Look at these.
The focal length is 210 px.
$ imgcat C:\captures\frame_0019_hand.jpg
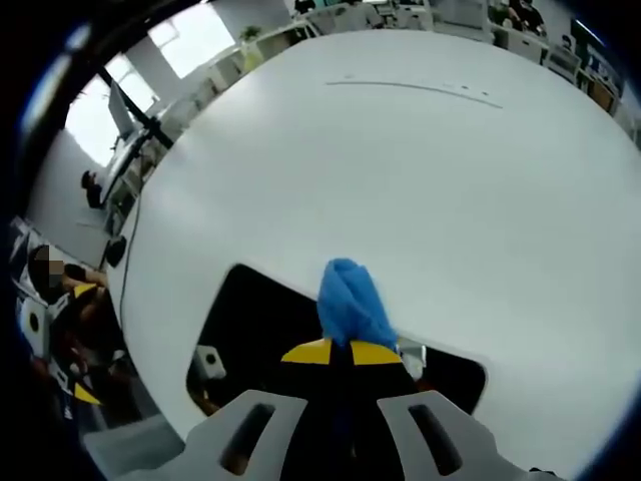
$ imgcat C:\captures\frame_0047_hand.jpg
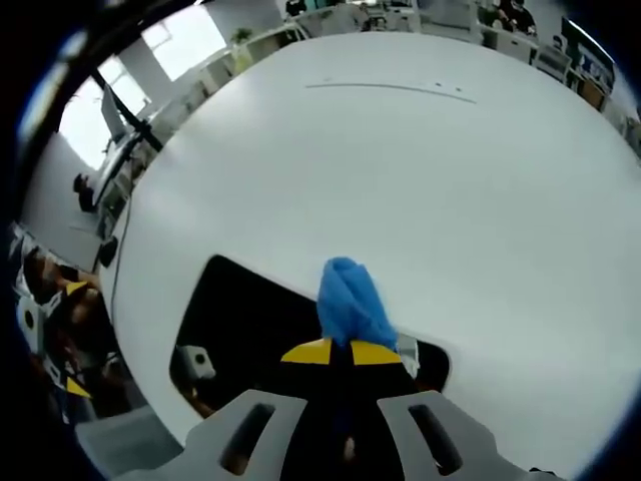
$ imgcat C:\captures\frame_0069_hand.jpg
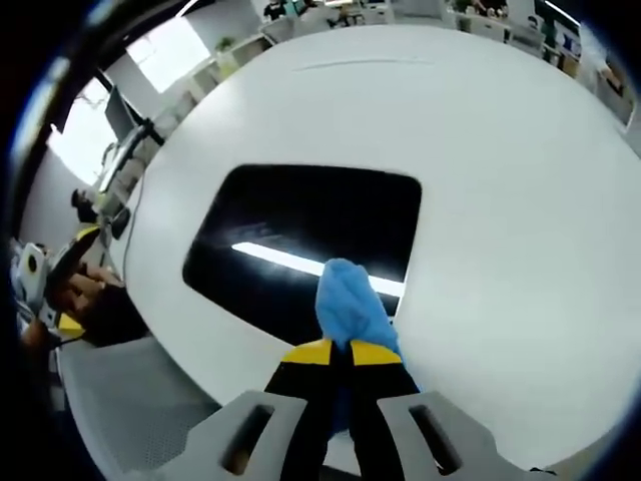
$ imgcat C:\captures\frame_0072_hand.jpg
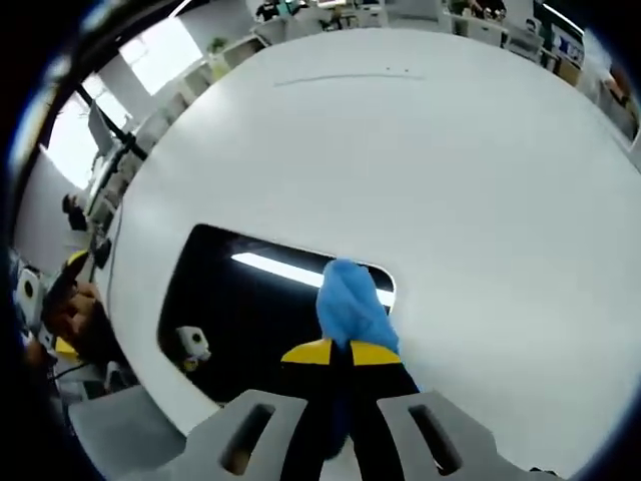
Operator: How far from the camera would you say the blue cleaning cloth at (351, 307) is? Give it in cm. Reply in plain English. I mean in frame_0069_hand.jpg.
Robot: Seen from the camera, the blue cleaning cloth at (351, 307) lies at a depth of 11.6 centimetres.
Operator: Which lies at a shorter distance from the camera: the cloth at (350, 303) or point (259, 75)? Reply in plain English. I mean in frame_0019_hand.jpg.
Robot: In the comparison between the cloth at (350, 303) and point (259, 75), the closer to the camera is the cloth at (350, 303).
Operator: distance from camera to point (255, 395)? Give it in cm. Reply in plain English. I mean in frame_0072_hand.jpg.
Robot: The distance between the lens and point (255, 395) is 5.5 centimetres.
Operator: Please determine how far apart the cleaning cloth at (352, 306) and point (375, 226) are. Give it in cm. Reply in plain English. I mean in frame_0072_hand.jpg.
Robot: From the cleaning cloth at (352, 306) to point (375, 226) it is 7.4 centimetres.
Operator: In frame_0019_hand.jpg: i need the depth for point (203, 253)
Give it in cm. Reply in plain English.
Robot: From where the picture was taken, point (203, 253) is about 21.2 centimetres away.
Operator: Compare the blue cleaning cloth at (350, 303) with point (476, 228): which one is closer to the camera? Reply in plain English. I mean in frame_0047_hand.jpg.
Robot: Looking at the blue cleaning cloth at (350, 303) and point (476, 228), the camera sits closer to the blue cleaning cloth at (350, 303).
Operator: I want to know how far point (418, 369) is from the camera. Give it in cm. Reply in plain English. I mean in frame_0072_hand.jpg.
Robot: Point (418, 369) sits 11.7 centimetres from the camera.
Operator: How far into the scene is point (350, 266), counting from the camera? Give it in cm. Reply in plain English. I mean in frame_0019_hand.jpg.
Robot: Relative to the camera, point (350, 266) sits at a depth of 12.9 centimetres.
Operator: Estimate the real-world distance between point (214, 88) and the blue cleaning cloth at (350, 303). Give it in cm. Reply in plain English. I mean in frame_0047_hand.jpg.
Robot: As the crow flies, point (214, 88) to the blue cleaning cloth at (350, 303) is 497.8 centimetres.
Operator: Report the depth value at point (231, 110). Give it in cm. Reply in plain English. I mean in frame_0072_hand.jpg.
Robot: The depth of point (231, 110) is 34.3 centimetres.
